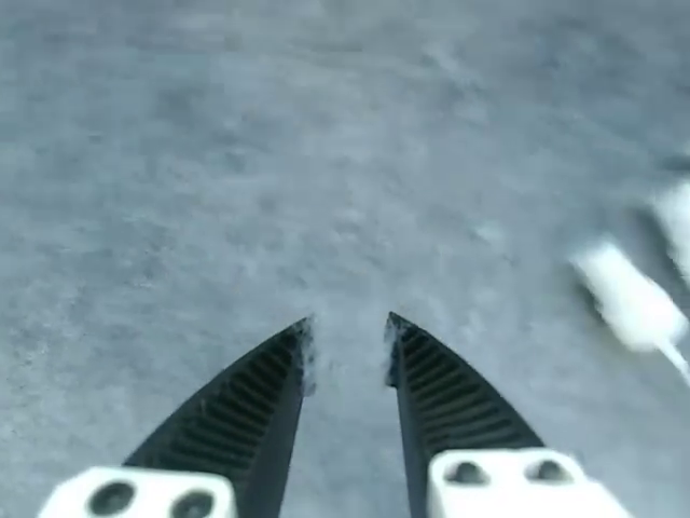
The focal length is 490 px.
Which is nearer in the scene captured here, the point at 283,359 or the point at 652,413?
the point at 283,359

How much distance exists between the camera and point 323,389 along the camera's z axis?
0.715ft

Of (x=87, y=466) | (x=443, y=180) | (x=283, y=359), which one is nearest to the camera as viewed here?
(x=283, y=359)

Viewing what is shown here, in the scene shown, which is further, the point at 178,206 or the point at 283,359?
the point at 178,206

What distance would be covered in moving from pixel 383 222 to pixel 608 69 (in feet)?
0.32

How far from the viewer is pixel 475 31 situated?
17.4 centimetres

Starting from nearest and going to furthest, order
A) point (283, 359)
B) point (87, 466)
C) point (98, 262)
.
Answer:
1. point (283, 359)
2. point (98, 262)
3. point (87, 466)

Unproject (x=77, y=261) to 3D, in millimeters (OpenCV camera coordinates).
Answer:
(-118, 1, 216)

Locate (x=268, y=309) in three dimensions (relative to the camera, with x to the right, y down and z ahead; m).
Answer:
(-0.033, 0.022, 0.211)

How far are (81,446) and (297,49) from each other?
21.3cm

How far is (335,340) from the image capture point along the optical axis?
0.21 meters

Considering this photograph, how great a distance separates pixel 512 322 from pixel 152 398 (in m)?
0.17

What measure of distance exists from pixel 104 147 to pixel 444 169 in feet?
0.45

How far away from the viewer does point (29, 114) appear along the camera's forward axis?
20.2 cm

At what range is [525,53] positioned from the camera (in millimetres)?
174

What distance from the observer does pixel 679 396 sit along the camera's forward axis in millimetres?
200

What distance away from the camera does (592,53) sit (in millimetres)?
171

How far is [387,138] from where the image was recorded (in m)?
0.19

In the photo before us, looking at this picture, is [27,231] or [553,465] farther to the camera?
[27,231]

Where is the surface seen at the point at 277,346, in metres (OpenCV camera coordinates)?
(-0.017, 0.022, 0.121)

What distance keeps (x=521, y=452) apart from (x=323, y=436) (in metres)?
0.16

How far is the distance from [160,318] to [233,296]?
37mm

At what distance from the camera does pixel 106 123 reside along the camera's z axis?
199 mm
